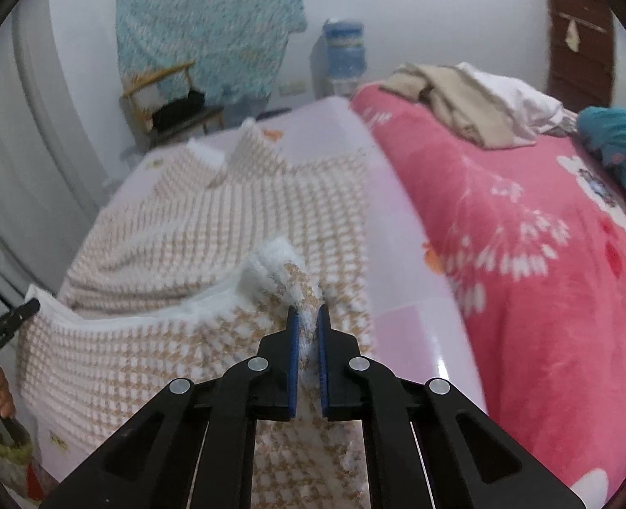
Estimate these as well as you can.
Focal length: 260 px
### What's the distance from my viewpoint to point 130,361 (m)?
approx. 0.133 metres

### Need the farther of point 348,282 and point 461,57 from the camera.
point 461,57

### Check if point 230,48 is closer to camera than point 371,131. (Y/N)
N

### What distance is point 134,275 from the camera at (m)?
approx. 0.219 metres

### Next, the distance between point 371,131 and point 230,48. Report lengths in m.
approx. 1.534 metres

